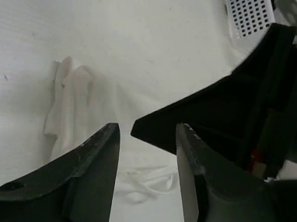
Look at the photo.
Is the straps at <147, 181> still farther away than 0.09 m along the line the tool tip is pointing? Write 1 for yes and 0 for no.
0
